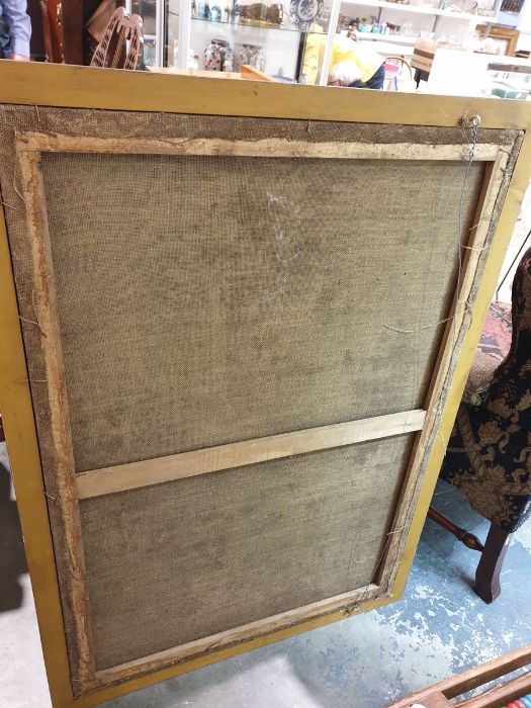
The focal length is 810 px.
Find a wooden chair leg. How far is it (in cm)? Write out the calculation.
Location: (492, 563)
Edge pixels: (484, 601), (500, 526)
Size in pixels = sqrt((500 - 484)**2 + (601 - 526)**2) = 77 px
Physical size ~ 21.1 cm
Depth = focal length * physical size / size in pixels = 810 * 21.1 / 77 = 222.0 cm
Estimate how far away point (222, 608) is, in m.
1.933
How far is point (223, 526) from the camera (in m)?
1.810
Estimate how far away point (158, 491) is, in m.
1.692
